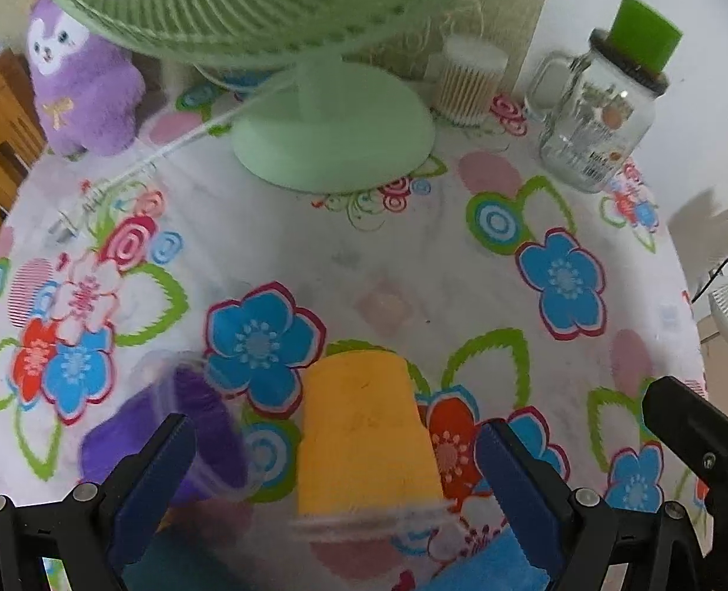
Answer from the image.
From the lens, the spot at pixel [374, 361] is about 16 centimetres away.
The distance from the camera to the spot at pixel [601, 419] is 20 centimetres.
Measured in 3D, the distance from the spot at pixel [616, 253] to the spot at pixel [251, 86] is 36 centimetres.
The z-distance from the camera to the spot at pixel [563, 544] is 6 centimetres.
From where the picture was taken, the spot at pixel [251, 86] is about 29 centimetres away.
Comparing how far the spot at pixel [304, 486] and the spot at pixel [616, 253] are from the camera, the farther is the spot at pixel [616, 253].
From the look of it, the spot at pixel [539, 491] is 7 centimetres from the camera.
As the crow flies, the spot at pixel [374, 361] to the spot at pixel [601, 419] is 18 centimetres.
